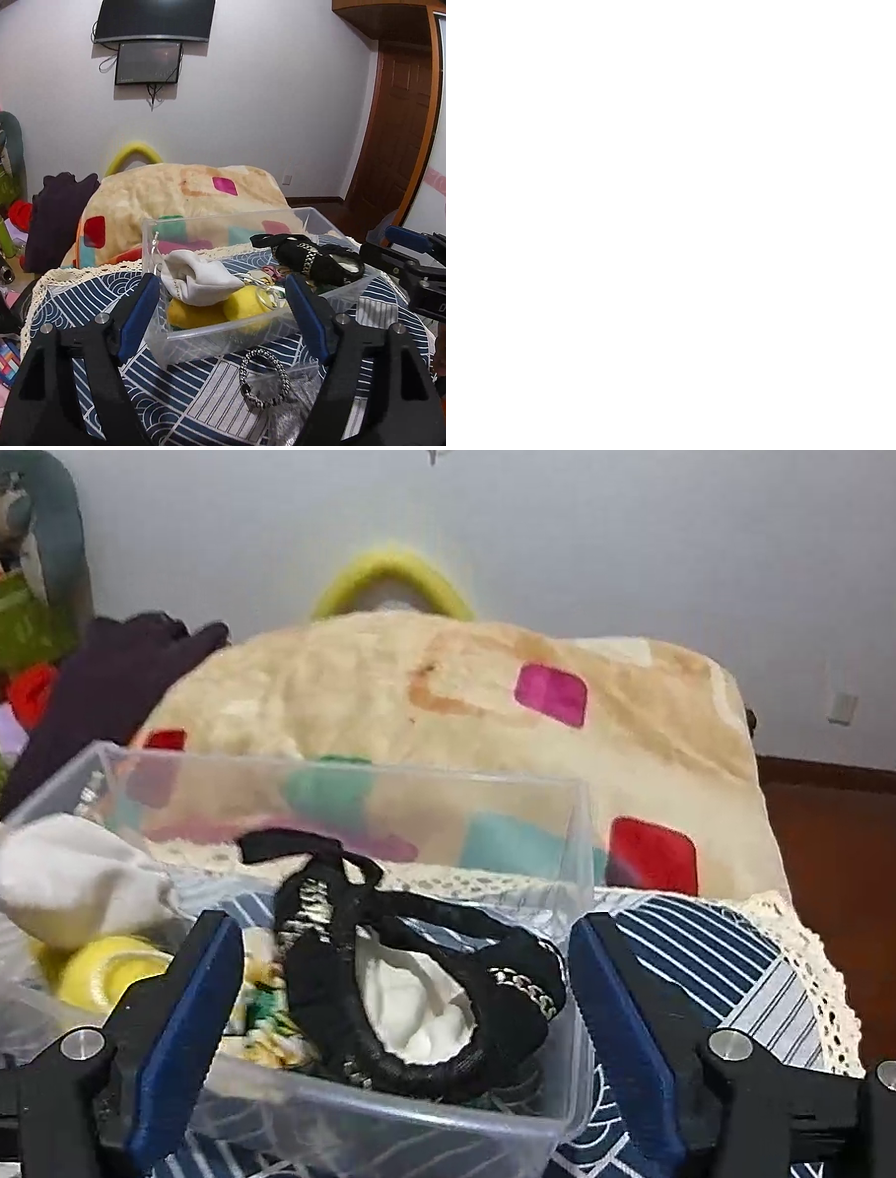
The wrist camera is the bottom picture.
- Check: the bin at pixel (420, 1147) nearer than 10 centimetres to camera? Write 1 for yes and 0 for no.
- 0
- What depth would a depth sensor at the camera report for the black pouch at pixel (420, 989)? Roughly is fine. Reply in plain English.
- Approximately 16 centimetres.
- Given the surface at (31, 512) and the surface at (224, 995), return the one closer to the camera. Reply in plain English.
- the surface at (224, 995)
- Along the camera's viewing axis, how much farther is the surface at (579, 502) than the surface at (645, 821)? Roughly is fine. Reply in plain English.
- The surface at (579, 502) sits 71 centimetres further back.
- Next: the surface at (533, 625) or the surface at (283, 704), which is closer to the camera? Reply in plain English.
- The surface at (283, 704), it seems.
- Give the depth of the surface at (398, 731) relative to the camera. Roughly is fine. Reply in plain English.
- Roughly 61 centimetres from the viewpoint.
